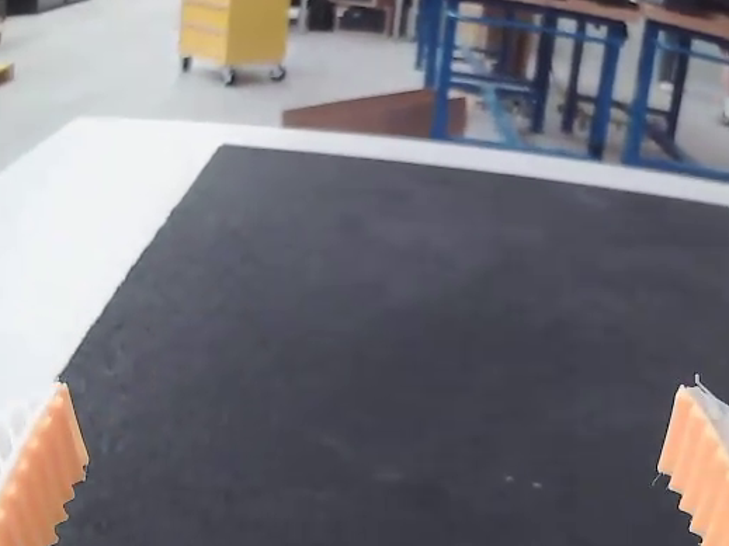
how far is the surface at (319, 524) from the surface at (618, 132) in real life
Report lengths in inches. 176.1 inches
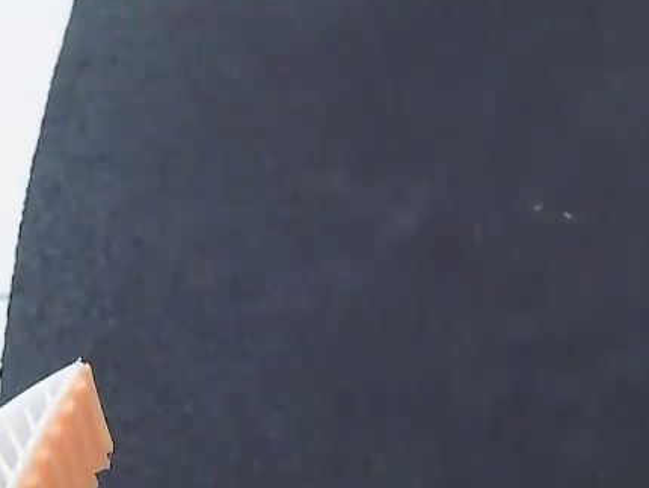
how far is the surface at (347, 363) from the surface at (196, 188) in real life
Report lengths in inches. 5.1 inches
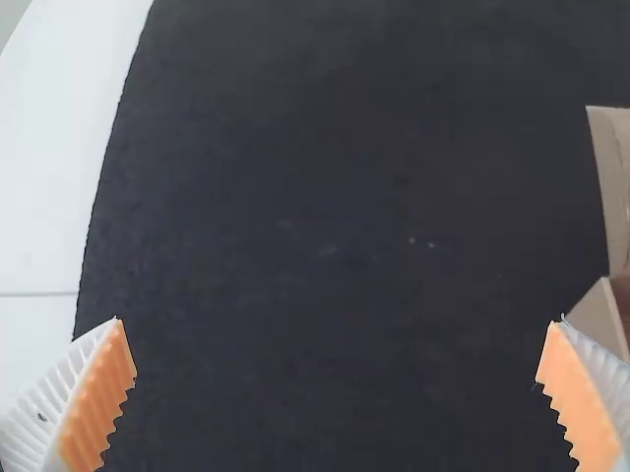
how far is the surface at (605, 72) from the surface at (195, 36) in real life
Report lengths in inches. 20.4 inches
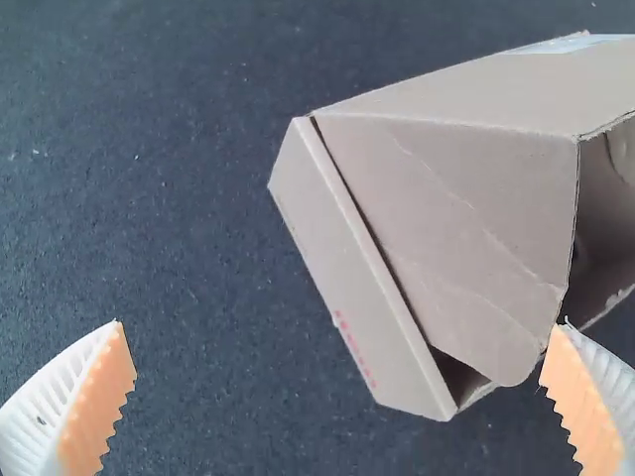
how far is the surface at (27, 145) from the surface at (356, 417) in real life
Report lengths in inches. 9.3 inches
